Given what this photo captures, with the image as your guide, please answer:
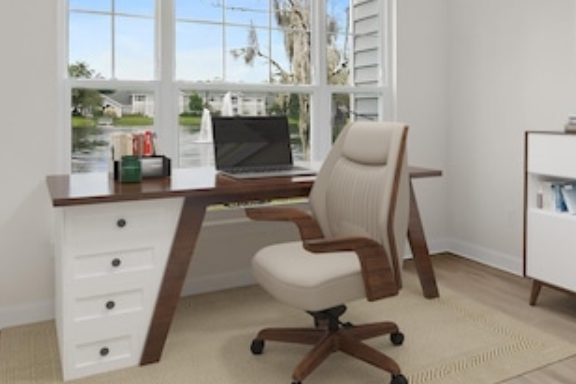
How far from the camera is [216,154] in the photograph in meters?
3.31

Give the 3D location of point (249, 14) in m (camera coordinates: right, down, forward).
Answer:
(-0.27, -1.29, 3.92)

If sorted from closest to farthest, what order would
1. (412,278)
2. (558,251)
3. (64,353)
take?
(64,353)
(558,251)
(412,278)

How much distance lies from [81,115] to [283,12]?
1.57m

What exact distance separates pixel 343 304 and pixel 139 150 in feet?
4.48

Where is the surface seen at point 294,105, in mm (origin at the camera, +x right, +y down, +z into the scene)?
(59, -660, 4154)

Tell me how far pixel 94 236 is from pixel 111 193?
0.70ft

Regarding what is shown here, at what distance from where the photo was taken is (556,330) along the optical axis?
118 inches

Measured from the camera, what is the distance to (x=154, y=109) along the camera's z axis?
3.70 metres

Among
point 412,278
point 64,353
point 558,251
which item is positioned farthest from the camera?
point 412,278

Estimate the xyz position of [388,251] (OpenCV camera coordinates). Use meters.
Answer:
(0.44, 0.25, 2.42)

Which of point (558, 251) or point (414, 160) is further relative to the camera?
point (414, 160)

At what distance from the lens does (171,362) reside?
282cm

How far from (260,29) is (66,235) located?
2099 mm

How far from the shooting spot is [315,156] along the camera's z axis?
4275mm

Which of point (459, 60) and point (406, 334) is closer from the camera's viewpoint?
point (406, 334)

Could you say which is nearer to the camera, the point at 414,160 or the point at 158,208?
the point at 158,208

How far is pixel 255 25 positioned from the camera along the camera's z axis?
3940mm

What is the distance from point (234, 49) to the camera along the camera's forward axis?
3.89 m

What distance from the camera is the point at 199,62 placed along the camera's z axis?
378 centimetres

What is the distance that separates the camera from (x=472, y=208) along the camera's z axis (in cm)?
442

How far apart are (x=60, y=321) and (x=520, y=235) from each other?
2.99 meters

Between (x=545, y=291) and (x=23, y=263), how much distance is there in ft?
10.5
